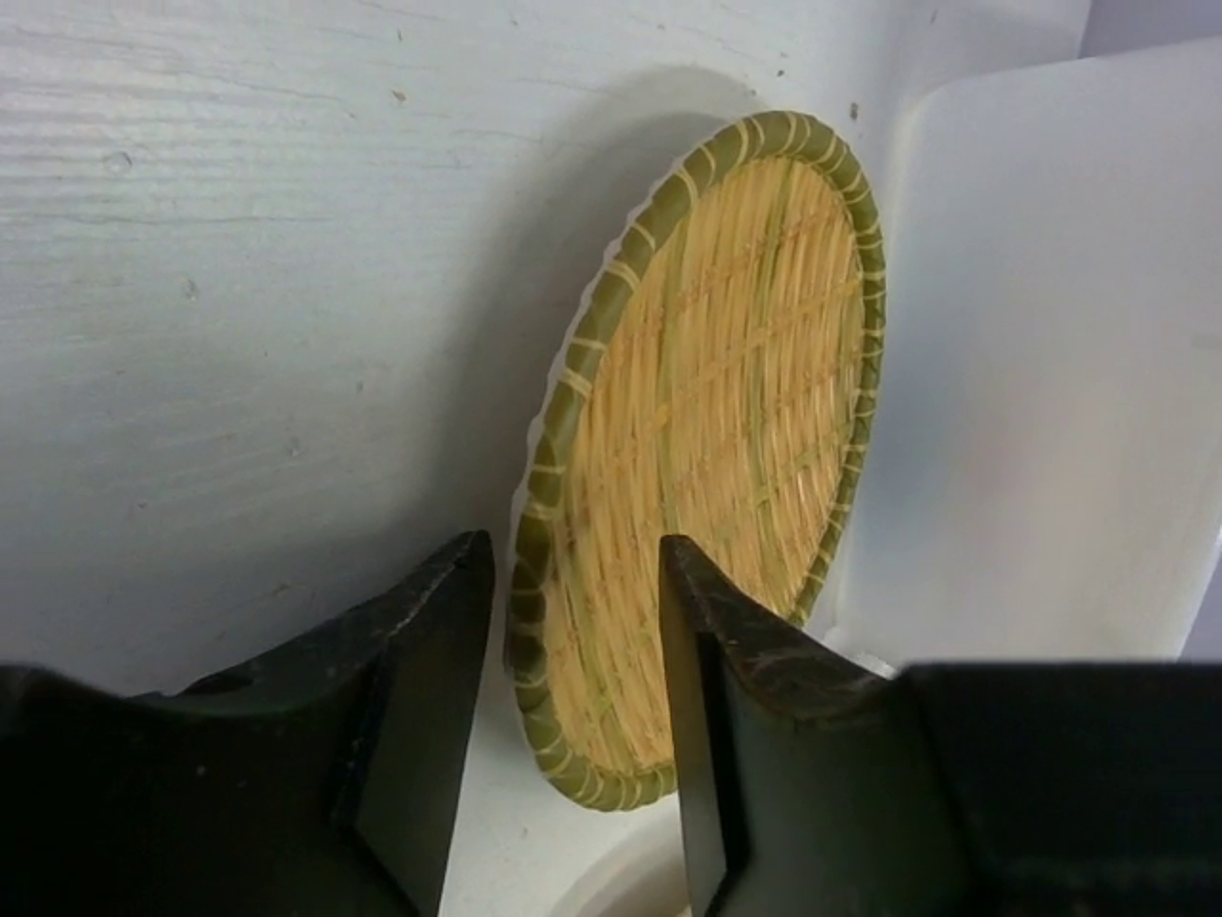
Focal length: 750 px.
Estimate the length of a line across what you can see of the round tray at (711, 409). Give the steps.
True size: about 16.5 cm
Edge pixels: (577, 800), (811, 119)
Size in pixels = sqrt((811 - 577)^2 + (800 - 119)^2) = 720 px
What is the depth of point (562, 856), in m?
0.213
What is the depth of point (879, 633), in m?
0.346
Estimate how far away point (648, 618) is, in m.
0.197
